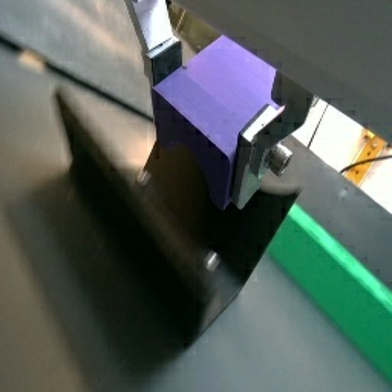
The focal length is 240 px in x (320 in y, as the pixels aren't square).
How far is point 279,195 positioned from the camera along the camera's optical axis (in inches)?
6.58

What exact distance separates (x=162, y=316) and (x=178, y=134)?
7.1 cm

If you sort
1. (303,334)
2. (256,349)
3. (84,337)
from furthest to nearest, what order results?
(303,334) → (256,349) → (84,337)

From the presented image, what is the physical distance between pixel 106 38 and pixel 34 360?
14.90 inches

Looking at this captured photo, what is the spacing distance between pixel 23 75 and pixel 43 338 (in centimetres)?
22.2

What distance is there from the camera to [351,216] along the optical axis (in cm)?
51.4

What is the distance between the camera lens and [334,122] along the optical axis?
60.5 centimetres

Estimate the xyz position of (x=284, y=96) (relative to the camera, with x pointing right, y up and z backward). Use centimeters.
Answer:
(3.6, 3.0, -9.4)

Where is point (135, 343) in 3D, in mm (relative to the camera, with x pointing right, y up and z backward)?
(-24, -47, -101)

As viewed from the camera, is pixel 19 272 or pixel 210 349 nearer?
pixel 19 272

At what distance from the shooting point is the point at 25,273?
92mm

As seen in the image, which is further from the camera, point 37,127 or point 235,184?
point 37,127

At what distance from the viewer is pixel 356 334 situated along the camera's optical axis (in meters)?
0.27

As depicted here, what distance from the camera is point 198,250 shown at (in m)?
0.18

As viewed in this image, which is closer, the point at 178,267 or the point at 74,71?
the point at 178,267

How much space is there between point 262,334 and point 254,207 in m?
0.07

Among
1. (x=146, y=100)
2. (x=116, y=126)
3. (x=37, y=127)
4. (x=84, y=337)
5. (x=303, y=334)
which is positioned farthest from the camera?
(x=146, y=100)

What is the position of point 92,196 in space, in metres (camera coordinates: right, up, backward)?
(-0.059, 0.000, -0.143)

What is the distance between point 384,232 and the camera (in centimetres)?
48.8

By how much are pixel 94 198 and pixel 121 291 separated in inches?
1.94

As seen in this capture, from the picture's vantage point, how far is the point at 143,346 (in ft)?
0.33

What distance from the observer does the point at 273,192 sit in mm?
169

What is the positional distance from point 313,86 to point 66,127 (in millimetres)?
122
